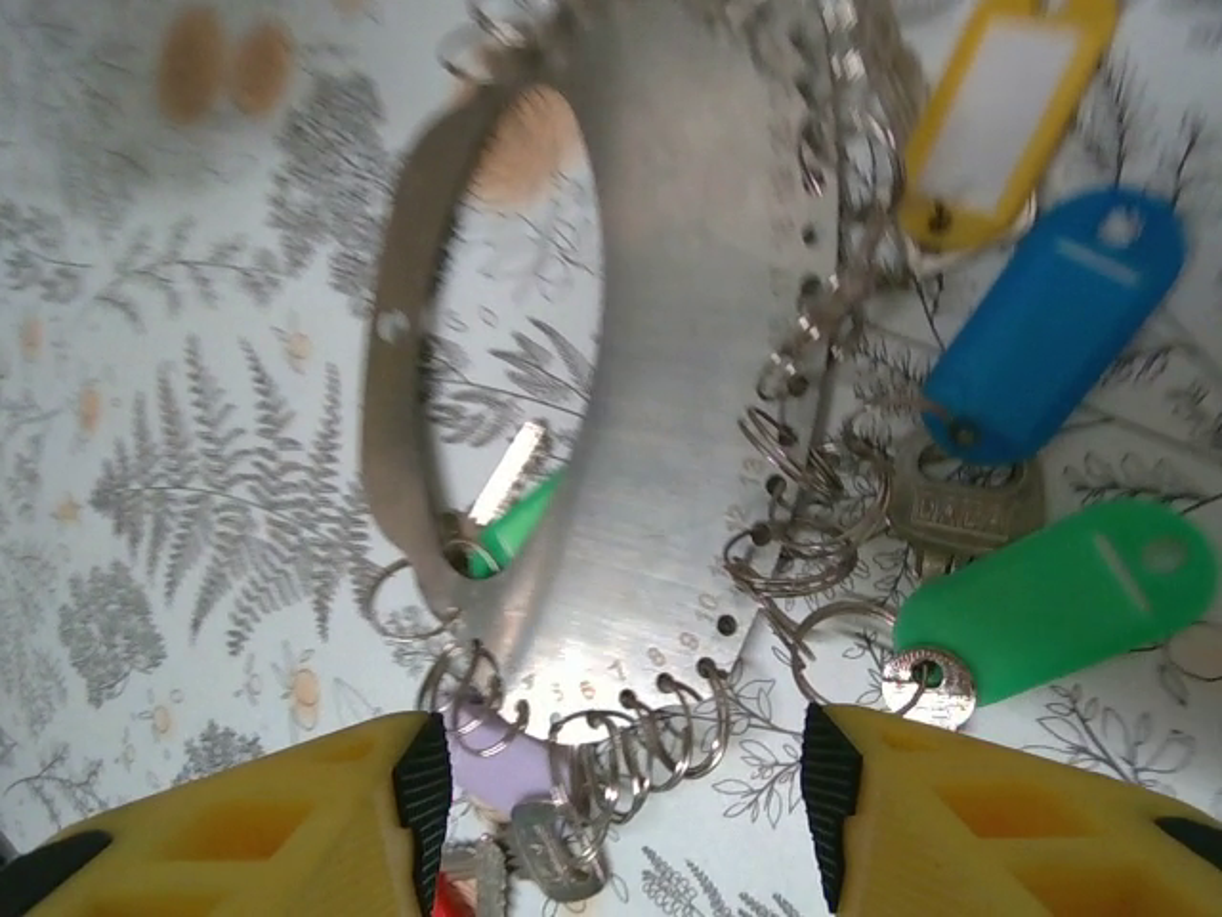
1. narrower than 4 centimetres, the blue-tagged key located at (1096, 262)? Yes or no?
yes
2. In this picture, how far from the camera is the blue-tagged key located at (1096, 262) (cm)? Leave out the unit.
11.5
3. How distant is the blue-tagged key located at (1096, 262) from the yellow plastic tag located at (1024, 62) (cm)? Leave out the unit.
3.7
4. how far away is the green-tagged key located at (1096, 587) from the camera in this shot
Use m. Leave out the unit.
0.114
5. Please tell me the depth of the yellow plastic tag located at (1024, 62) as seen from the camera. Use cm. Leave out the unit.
12.3
